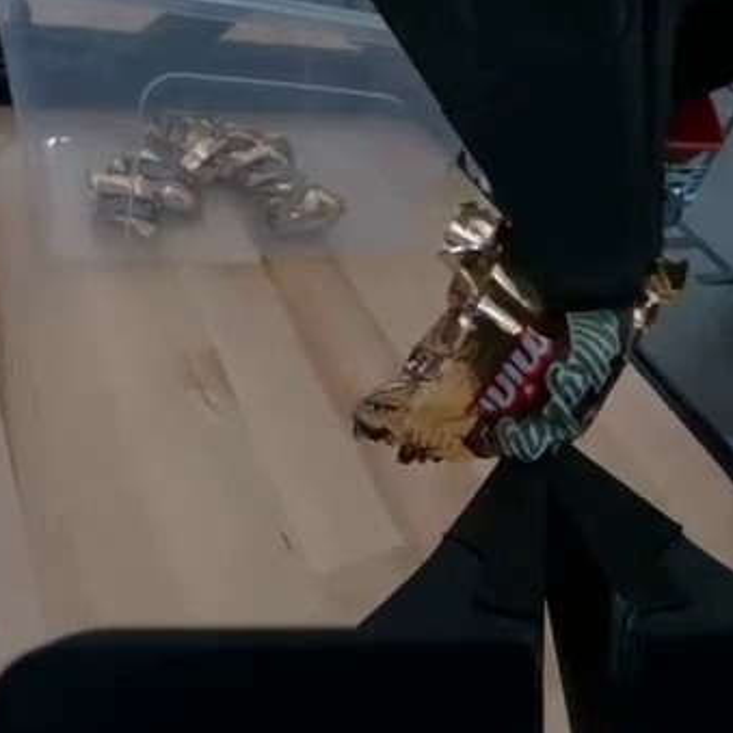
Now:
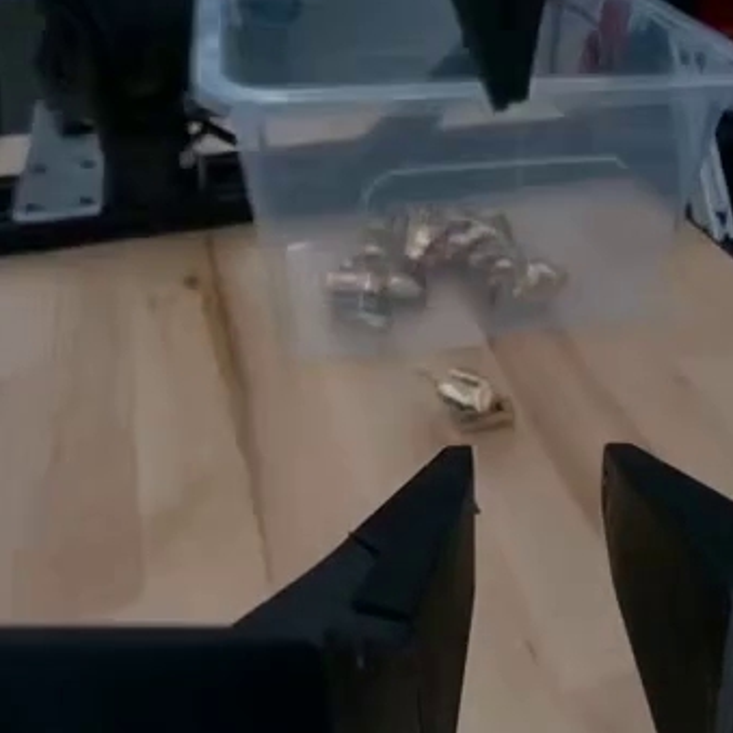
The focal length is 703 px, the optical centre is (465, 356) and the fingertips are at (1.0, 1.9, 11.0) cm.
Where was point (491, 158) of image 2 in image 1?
[278, 79]
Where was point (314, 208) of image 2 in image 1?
[81, 100]
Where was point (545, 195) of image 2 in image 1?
[329, 125]
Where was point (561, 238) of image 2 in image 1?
[341, 170]
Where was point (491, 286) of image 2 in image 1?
[269, 207]
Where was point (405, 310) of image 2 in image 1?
[176, 220]
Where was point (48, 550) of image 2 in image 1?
out of view
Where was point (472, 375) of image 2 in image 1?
[244, 291]
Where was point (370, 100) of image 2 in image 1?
out of view
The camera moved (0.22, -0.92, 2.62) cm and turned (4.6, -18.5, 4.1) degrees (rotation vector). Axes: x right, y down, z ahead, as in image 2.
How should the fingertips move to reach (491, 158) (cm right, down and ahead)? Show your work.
Match in image 1: (278, 79)
Lens distortion: small
Without the rotation = (278, 79) rotated by (-4.6, 18.5, -4.1) degrees = (495, 156)
Disparity in x = 495 − 491 = 4 px, too small to triangulate
Depth ≈ 31.2 cm
Right of the camera = (x − centre x) × depth / focal length = (491 − 465) × 31.2 / 703 = 1.2 cm
Down from the camera = (y − centre y) × depth / focal length = (158 − 356) × 31.2 / 703 = -8.8 cm
Offset = (right, down, depth) − fingertips = (1.2, -8.8, 31.2) − (1.0, 1.9, 11.0) = (0.2, -10.7, 20.2) cm
Between the fingers? no
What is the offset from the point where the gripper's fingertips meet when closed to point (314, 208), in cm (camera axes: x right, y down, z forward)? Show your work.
Match in image 1: (81, 100)
Lens distortion: small, but the shift is too small to rely on once the turn is undone
Depth ≈ 31.4 cm
Right of the camera = (x − centre x) × depth / focal length = (314 − 465) × 31.4 / 703 = -6.7 cm
Down from the camera = (y − centre y) × depth / focal length = (208 − 356) × 31.4 / 703 = -6.6 cm
Offset = (right, down, depth) − fingertips = (-6.7, -6.6, 31.4) − (1.0, 1.9, 11.0) = (-7.7, -8.5, 20.4) cm
Between the fingers? no
